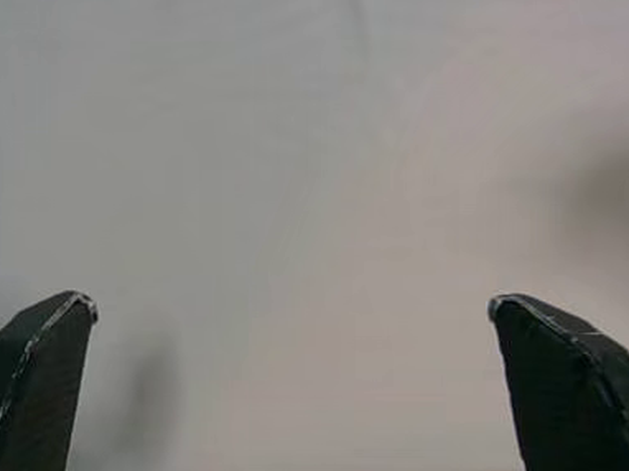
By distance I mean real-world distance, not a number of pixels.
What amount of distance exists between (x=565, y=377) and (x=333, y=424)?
0.257 meters

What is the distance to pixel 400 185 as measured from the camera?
0.355 metres

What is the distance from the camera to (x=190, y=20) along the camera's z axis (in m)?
0.405

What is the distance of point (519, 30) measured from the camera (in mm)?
383

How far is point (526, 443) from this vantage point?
101 millimetres

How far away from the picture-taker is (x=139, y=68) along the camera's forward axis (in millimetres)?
396

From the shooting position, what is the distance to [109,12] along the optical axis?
413 millimetres

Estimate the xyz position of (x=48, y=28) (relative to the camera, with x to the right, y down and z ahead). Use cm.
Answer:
(-17.0, -13.2, 41.3)

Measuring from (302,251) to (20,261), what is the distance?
15.9 cm

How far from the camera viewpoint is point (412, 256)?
341 millimetres

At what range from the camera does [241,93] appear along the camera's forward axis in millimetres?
384

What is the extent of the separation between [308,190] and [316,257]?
0.126 ft

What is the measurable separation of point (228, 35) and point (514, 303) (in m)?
0.329

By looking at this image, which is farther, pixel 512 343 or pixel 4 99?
pixel 4 99

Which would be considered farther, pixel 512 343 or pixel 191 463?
pixel 191 463

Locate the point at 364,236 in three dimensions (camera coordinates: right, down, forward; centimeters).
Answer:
(2.5, 0.0, 34.7)

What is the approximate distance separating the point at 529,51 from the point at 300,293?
183 mm

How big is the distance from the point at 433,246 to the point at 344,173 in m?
0.061

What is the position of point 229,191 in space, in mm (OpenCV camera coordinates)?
(-47, -24, 363)

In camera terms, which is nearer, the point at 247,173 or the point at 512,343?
the point at 512,343

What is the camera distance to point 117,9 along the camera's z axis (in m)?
0.413
